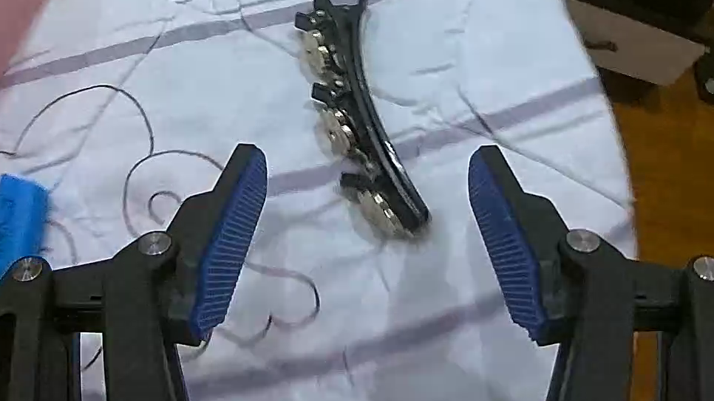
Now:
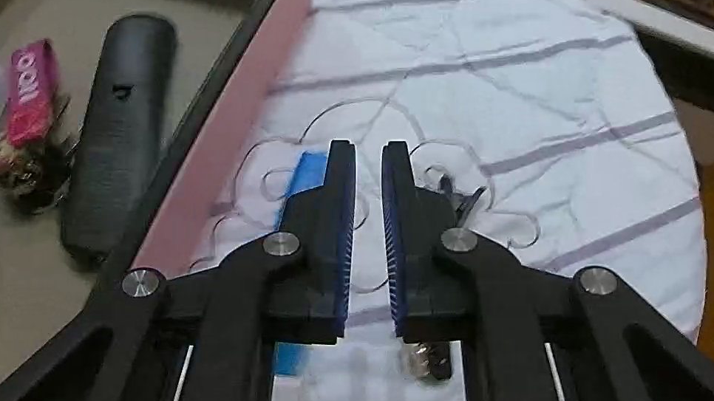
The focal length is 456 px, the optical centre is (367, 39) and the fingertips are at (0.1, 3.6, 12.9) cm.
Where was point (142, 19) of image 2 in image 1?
out of view
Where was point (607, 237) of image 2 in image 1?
[447, 311]
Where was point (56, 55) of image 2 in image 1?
out of view
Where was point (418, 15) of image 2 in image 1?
out of view
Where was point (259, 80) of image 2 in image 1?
out of view
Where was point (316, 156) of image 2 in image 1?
[15, 178]
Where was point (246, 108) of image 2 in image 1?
out of view
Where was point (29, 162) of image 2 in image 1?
out of view
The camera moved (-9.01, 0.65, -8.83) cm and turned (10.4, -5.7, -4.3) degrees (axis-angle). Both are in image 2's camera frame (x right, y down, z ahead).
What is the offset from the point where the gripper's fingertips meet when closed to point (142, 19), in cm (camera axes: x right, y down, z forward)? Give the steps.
Match in image 1: out of view, so can't triangulate
Depth by eye ~ 24.5 cm
Right of the camera ~ -13.3 cm
Down from the camera ~ -1.2 cm
From the fingertips = (right, down, depth) - fingertips = (-13.3, -1.2, 24.5) - (0.1, 3.6, 12.9) = (-13.4, -4.8, 11.6) cm
Is that point where the fingertips would close? no
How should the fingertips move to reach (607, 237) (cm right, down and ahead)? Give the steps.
Match in image 1: (447, 311)
Lens distortion: large, but it mostly cancels out here
Corrected for the turn = (447, 311) rotated by (-10.4, 5.7, 4.3) degrees = (482, 455)
Shift in y = 455 - 237 = 218 px
Pixels from centre = 455 - 39 = 416 px
Depth = (focal length * move down - pixels from centre * move ahead) / shift = (456 * 0.65 - 416 * (-8.83)) / 218 = (296.4 - (-3673.28)) / 218 = 3969.68 / 218 = 18.2 cm
Right of the camera ~ 11.6 cm
Down from the camera ~ 9.5 cm
From the fingertips = (right, down, depth) - fingertips = (11.6, 9.5, 18.2) - (0.1, 3.6, 12.9) = (11.5, 5.9, 5.3) cm
Is that point where the fingertips would close? no
